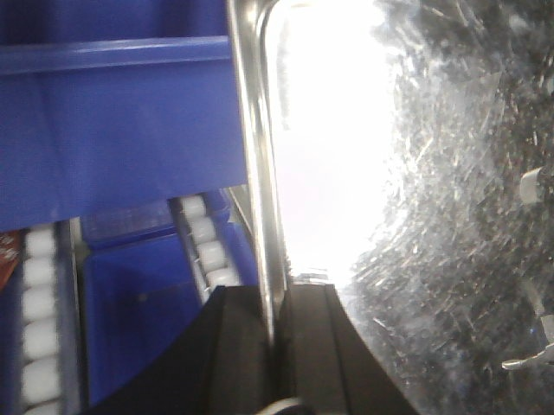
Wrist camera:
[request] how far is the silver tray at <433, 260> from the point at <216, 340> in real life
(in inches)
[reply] ~5.6 inches
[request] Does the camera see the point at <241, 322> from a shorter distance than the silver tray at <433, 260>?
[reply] Yep
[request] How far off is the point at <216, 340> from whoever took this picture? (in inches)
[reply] ~3.4 inches
